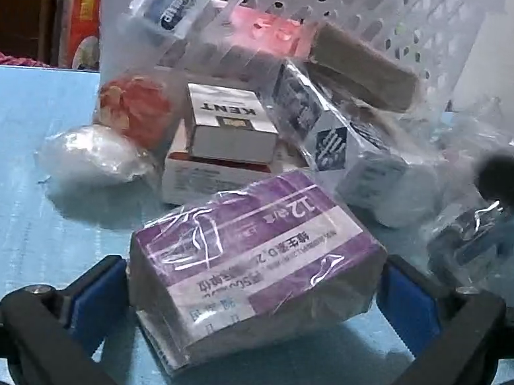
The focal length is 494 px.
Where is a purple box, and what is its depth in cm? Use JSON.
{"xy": [258, 265], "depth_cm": 12.9}
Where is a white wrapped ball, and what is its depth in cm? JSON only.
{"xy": [93, 156], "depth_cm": 20.1}
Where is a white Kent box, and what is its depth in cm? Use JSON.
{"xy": [228, 120], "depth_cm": 21.2}
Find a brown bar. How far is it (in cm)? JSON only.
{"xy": [367, 67], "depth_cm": 23.0}
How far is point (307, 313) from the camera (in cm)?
12.7
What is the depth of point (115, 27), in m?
0.25
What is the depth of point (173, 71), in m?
0.27
